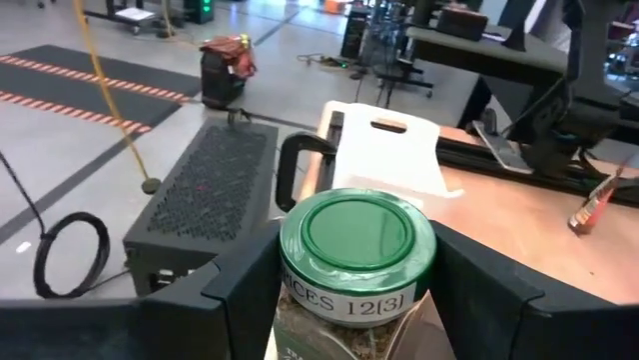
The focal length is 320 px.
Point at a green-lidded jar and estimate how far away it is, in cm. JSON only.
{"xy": [357, 244], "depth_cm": 8.4}
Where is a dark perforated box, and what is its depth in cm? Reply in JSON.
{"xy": [207, 208], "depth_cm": 74.2}
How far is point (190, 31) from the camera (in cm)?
372.6
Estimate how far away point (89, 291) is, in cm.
109.1
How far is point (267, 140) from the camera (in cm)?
104.6
